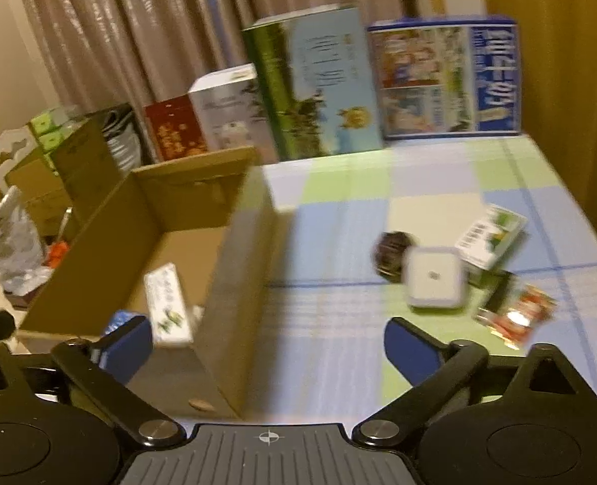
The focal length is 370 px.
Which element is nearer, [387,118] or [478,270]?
[478,270]

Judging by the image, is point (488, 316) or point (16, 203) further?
point (16, 203)

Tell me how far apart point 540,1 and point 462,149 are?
38.2 centimetres

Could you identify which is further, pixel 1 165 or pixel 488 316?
pixel 1 165

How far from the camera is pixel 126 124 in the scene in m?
1.513

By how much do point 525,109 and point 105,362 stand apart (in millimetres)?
875

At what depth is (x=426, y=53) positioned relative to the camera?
0.580m

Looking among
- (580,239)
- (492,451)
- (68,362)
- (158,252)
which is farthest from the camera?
(158,252)

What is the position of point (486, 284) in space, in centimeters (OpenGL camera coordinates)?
(21.9, -4.9, -39.9)

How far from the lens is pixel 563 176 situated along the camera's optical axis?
0.762 metres

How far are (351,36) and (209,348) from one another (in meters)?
0.526

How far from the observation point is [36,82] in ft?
5.199

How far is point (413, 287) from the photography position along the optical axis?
38.8 centimetres

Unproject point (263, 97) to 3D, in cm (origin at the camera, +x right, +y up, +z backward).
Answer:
(-6.0, 26.1, -64.3)

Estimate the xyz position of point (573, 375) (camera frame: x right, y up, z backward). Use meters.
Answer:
(0.065, -0.031, -0.067)

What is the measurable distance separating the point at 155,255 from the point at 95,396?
0.548 m

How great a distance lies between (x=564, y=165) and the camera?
2.442 ft

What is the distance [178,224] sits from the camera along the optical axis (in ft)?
1.980

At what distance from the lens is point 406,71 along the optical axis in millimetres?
613

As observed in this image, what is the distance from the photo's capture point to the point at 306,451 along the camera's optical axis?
0.054m

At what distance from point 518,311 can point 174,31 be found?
1670mm

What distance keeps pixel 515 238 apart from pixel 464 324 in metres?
0.160

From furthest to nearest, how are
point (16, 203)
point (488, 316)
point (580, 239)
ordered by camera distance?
1. point (16, 203)
2. point (580, 239)
3. point (488, 316)
